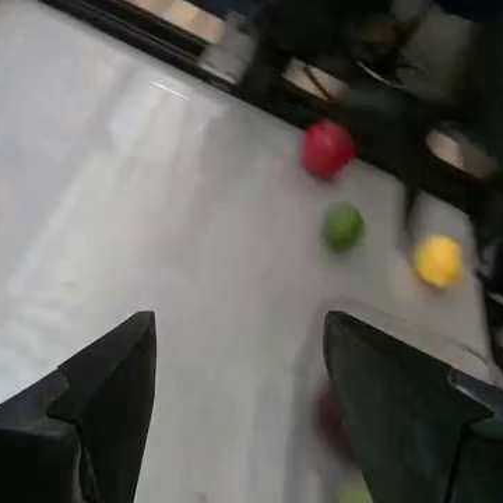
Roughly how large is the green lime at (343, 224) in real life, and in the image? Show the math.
Actual size: about 5.2 cm
Endpoints: (343, 203), (343, 249)
Size in pixels = 249 - 203 = 46 px
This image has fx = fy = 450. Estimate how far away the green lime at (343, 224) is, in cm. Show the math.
Depth = focal length * actual size / size in pixels = 450 * 5.2 / 46 = 50.9 cm
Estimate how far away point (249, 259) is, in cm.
47.5
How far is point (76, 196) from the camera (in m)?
0.445
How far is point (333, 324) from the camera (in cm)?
10.1
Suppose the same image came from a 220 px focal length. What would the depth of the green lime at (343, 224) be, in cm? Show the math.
Depth = focal length * actual size / size in pixels = 220 * 5.2 / 46 = 24.9 cm
